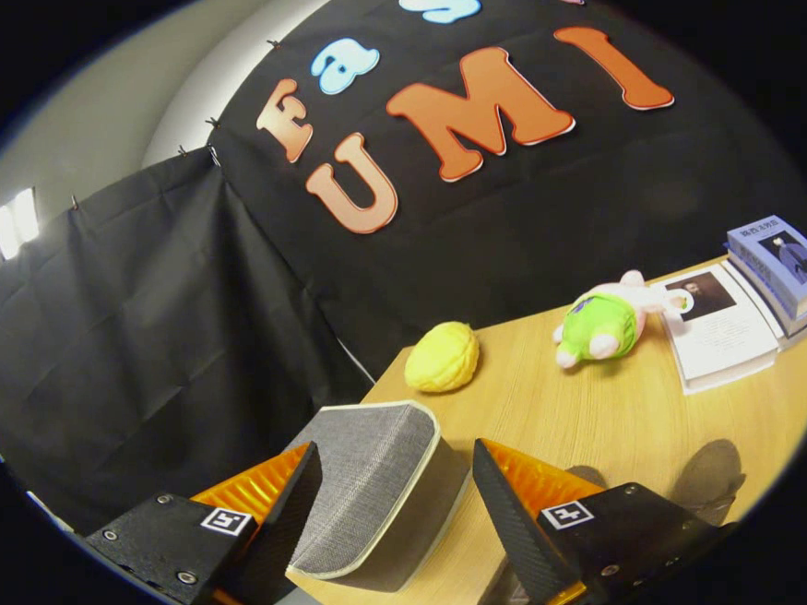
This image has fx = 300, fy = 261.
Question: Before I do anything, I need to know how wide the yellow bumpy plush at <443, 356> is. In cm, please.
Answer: 14.4 centimetres

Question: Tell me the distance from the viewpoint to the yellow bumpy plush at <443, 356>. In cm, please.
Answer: 57.3 centimetres

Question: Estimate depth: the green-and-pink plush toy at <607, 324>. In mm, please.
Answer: 334 millimetres

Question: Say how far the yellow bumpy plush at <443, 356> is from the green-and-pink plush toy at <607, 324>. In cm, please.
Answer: 31.5 centimetres

